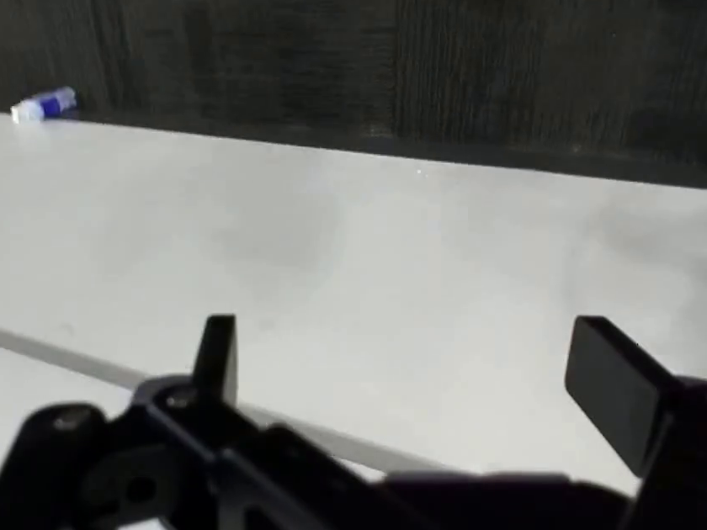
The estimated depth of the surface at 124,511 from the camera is 4.4 inches.
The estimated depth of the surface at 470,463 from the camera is 22.1 inches.
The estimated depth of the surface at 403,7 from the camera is 47.1 inches.
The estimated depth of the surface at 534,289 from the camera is 31.3 inches.
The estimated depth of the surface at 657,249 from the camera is 34.3 inches.
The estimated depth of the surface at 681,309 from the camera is 30.0 inches.
